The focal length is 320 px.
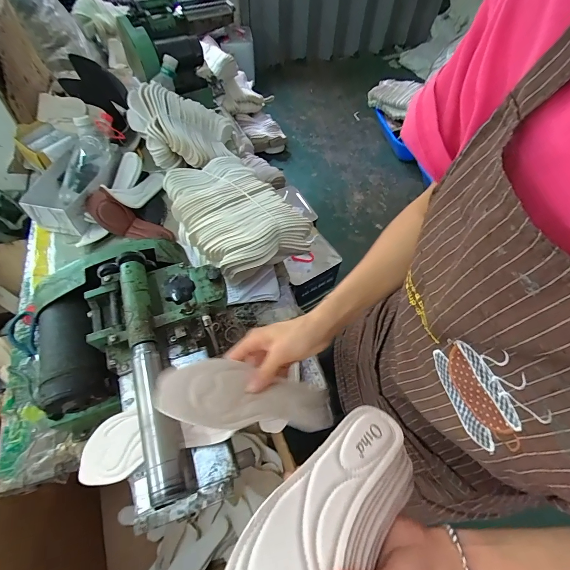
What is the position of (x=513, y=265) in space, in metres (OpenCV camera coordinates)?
(0.126, -0.011, 0.178)

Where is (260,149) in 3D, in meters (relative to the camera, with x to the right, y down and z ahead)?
(-0.159, -0.895, 2.128)

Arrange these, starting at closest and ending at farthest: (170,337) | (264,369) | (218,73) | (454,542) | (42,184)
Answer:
(454,542) → (264,369) → (170,337) → (42,184) → (218,73)

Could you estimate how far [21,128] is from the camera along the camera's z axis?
38.53 inches

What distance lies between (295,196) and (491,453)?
1.323 m

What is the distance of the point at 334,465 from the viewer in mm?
263

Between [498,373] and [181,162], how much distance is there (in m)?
0.922

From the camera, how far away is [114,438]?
0.408 metres

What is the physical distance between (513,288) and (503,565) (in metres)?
0.229

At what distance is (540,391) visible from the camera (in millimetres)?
202

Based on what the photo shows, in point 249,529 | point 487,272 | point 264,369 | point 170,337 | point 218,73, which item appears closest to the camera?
point 487,272

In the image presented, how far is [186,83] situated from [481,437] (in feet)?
4.231

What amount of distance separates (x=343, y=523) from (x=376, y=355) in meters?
0.233

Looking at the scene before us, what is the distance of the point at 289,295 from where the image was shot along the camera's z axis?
76.5cm

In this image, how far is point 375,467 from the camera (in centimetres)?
26.9

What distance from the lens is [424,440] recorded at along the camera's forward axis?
1.210 ft

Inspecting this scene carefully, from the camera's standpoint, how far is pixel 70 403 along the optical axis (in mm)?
468

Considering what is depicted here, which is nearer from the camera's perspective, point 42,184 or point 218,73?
point 42,184

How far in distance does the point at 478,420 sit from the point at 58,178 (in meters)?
1.093

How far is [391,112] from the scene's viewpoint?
6.742 ft

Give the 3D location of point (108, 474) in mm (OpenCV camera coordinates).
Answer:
(-215, 231, 393)

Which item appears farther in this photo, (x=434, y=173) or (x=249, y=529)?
(x=434, y=173)

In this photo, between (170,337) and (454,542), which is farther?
(170,337)
